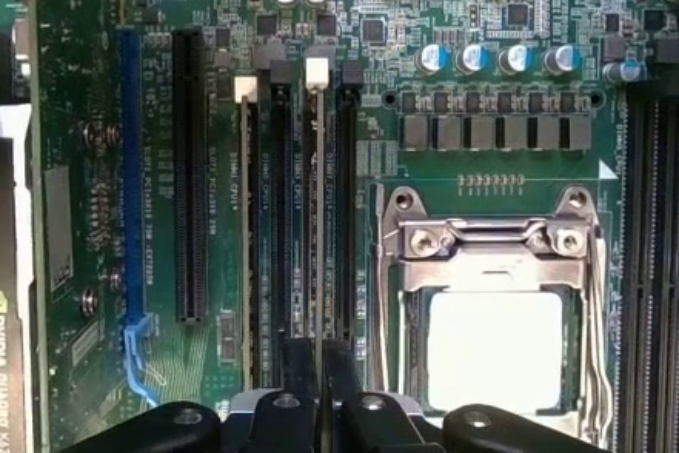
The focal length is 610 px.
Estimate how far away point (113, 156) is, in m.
0.173
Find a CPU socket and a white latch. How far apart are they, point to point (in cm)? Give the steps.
CPU socket: at (496, 335), depth ~ 19.0 cm
White latch: at (314, 73), depth ~ 17.3 cm
Difference across the image ~ 9.9 cm
Depth difference = 19.0 - 17.3 = 1.7 cm
Total distance = sqrt(difference across the image**2 + depth difference**2) = sqrt(9.9**2 + 1.7**2) = 10.0 cm
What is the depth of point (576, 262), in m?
0.191
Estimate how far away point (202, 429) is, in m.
0.097
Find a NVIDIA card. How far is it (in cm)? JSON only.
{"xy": [6, 302], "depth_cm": 12.5}
